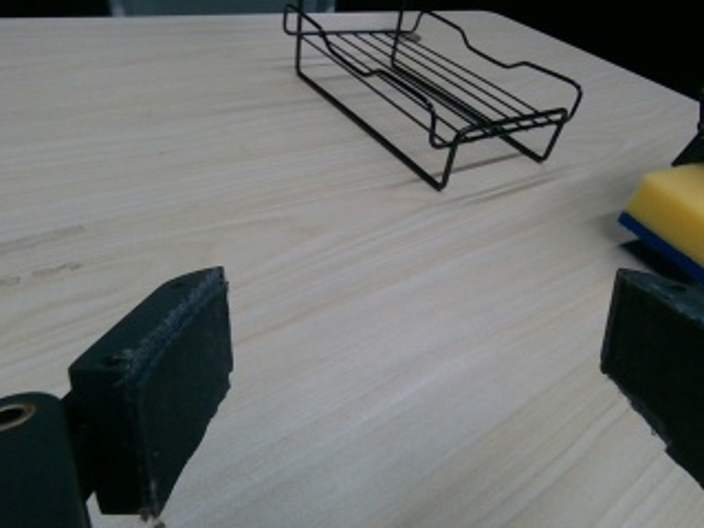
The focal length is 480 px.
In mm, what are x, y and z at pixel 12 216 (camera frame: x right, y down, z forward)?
(-168, -23, 244)

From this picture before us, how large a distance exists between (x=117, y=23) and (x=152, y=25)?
30 mm

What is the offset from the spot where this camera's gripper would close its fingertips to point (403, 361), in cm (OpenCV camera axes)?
(0.7, 3.5, 9.4)

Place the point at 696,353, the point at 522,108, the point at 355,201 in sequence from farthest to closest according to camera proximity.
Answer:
the point at 522,108 > the point at 355,201 > the point at 696,353

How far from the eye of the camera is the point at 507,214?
0.990 feet

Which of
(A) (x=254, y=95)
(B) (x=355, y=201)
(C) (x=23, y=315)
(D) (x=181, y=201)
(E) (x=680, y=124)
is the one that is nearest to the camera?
(C) (x=23, y=315)

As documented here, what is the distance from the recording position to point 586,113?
448 mm

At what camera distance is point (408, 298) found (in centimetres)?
23.6

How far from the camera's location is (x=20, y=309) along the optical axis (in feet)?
0.670

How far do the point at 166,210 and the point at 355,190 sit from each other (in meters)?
0.110

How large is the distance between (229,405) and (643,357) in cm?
14.5

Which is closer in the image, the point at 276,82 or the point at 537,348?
the point at 537,348

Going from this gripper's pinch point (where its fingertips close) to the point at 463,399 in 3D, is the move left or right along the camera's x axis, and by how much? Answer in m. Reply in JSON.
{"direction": "right", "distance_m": 0.031}

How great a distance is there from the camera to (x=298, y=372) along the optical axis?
197mm

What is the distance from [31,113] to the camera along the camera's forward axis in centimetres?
31.7

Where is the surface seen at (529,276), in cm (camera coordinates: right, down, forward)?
(9.9, 0.7, 26.1)

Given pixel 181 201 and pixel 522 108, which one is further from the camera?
pixel 522 108

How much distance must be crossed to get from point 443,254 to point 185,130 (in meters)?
0.192

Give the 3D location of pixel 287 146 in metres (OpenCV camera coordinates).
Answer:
(-0.043, -0.080, 0.328)

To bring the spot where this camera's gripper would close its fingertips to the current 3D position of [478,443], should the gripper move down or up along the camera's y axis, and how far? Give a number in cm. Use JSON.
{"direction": "down", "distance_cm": 6.2}

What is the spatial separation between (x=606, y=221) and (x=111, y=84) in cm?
36.7

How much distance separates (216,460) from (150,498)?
105mm

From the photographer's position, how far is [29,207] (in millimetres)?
251

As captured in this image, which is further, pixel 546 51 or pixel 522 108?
pixel 546 51

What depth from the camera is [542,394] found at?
203mm

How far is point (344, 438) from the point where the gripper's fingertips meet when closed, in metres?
0.089

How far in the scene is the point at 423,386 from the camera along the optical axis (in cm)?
20.0
